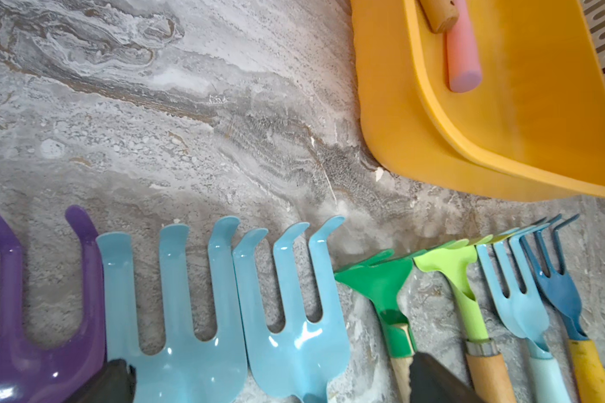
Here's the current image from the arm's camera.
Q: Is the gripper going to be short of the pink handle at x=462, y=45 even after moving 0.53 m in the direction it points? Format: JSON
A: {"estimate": false}
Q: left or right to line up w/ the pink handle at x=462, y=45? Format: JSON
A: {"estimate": "right"}
